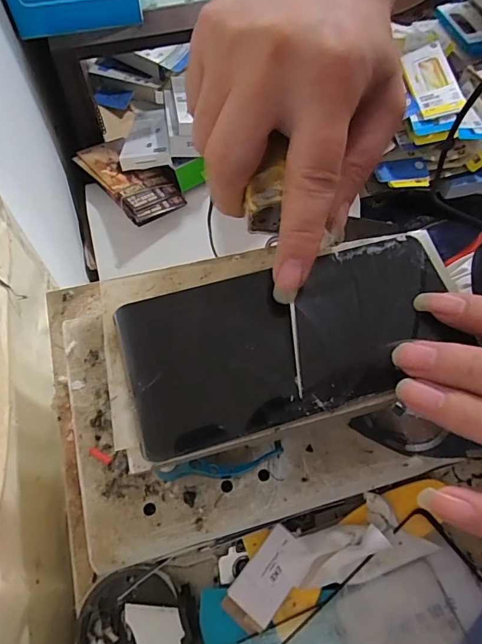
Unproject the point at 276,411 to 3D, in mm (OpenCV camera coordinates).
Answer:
(15, 37, 180)

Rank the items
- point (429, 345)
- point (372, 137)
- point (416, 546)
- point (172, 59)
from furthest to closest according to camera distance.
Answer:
point (172, 59) → point (416, 546) → point (372, 137) → point (429, 345)

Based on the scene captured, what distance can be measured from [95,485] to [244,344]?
0.10 metres

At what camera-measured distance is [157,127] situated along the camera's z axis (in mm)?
895

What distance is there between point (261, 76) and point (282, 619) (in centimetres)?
27.5

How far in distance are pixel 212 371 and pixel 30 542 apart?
27.2cm

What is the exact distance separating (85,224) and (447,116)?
0.78 metres

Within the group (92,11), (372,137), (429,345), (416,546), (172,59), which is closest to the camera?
(429,345)

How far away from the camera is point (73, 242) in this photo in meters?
0.93

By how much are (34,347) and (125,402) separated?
1.092ft

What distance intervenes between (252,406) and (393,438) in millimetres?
95

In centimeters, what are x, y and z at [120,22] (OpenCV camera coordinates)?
(-22.1, -54.7, 78.7)

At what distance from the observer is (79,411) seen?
231 millimetres

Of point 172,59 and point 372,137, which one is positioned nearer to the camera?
point 372,137

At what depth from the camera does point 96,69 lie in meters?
1.07

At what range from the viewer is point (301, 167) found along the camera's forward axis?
0.586 feet

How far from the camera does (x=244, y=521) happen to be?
21.5 cm

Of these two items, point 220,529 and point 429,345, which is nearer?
point 429,345

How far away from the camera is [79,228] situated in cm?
90.2

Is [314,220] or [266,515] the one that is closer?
[314,220]

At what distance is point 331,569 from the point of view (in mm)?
243

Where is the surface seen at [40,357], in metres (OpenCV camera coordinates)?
(-0.216, 0.038, 0.466)

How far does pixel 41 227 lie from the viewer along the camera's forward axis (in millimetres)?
876
